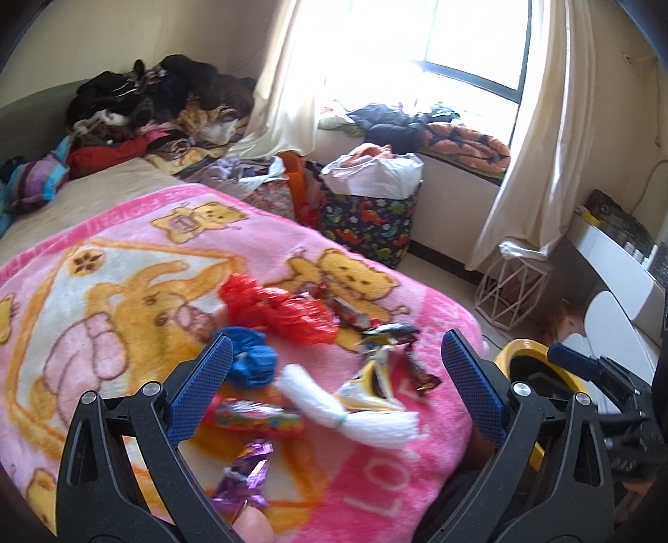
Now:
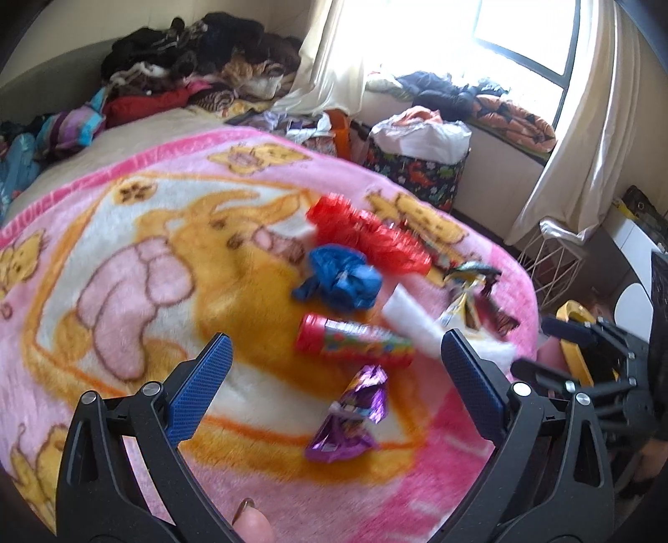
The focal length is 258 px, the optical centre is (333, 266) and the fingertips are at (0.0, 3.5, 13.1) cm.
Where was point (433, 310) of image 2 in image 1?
[342, 378]
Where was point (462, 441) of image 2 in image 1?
[363, 502]
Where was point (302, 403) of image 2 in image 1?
[209, 464]
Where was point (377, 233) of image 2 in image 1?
[282, 307]
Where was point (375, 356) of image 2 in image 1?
[263, 431]
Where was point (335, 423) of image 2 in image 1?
[230, 483]
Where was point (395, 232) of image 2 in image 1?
[303, 303]
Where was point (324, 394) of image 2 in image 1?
[226, 458]
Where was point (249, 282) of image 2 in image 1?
[168, 360]
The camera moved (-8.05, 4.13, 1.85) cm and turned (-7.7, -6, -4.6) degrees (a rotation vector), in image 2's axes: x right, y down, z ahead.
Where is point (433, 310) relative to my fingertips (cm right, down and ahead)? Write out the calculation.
In image 1: (342, 378)
Lens distortion: too large to triangulate
Estimated depth ≈ 26.9 cm
Right of the camera ≈ 11.2 cm
Down from the camera ≈ 5.0 cm
Offset = (right, down, depth) - fingertips = (11.2, 5.0, 26.9) - (0.0, 3.5, 13.1) = (11.2, 1.5, 13.8) cm
Would the fingertips close on that exact spot? no
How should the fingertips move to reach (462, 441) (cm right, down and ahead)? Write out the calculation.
In image 1: (363, 502)
Lens distortion: too large to triangulate
Estimated depth ≈ 15.9 cm
Right of the camera ≈ 10.9 cm
Down from the camera ≈ 14.8 cm
Offset = (right, down, depth) - fingertips = (10.9, 14.8, 15.9) - (0.0, 3.5, 13.1) = (10.9, 11.3, 2.8) cm
Would the fingertips close on that exact spot? no
